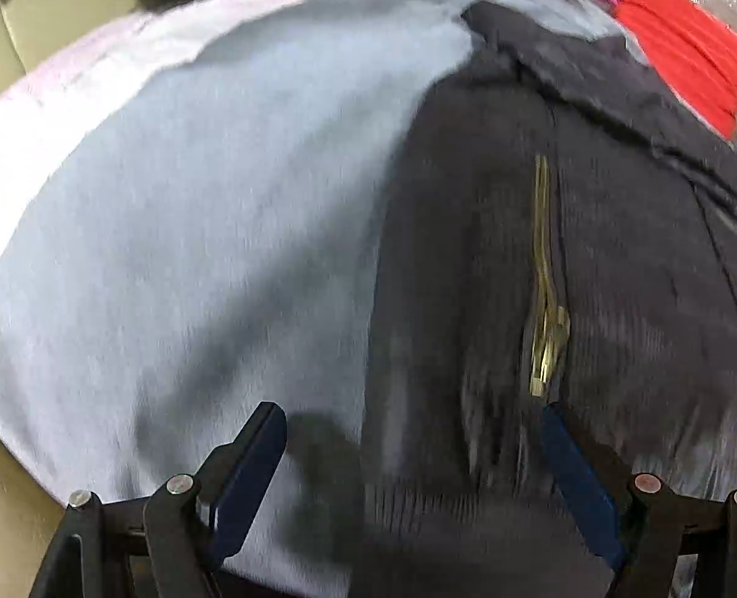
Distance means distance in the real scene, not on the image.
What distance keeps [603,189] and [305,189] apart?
173mm

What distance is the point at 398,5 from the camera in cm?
36.2

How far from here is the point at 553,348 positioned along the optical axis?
0.13m

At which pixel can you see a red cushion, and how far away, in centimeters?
(684, 43), 47.5 centimeters

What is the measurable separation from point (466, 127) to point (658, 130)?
0.24 metres

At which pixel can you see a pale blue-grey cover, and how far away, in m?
(195, 227), 0.158 m

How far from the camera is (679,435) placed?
0.364 ft

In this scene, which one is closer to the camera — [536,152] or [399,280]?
[399,280]

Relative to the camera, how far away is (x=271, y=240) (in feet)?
0.52

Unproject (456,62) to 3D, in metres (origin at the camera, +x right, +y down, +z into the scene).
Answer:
(0.070, -0.206, 0.276)

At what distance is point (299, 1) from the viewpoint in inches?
13.81

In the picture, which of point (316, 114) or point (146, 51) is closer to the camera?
point (316, 114)

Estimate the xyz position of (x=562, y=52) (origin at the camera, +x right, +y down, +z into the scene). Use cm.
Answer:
(17.5, -23.6, 26.6)

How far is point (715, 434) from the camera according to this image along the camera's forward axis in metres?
0.11

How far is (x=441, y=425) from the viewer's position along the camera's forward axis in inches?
4.54

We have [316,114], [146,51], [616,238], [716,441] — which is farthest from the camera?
[146,51]

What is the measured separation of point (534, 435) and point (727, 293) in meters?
0.20

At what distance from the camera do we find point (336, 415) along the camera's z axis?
0.13 metres

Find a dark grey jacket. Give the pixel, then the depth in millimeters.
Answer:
(627, 283), 153 millimeters
